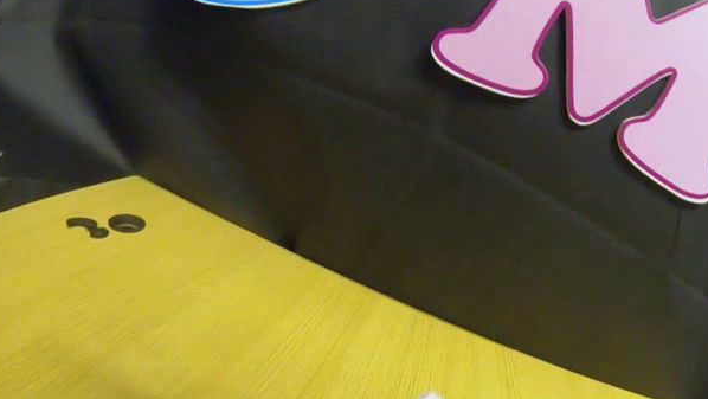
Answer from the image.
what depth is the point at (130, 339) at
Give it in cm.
Approx. 28.1 centimetres
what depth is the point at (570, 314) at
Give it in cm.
Approx. 41.1 centimetres
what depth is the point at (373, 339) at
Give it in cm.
Approx. 39.7 centimetres
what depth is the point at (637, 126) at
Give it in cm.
Approx. 31.2 centimetres
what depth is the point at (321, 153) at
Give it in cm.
Approx. 44.9 centimetres
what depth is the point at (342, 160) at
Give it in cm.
Approx. 44.3 centimetres
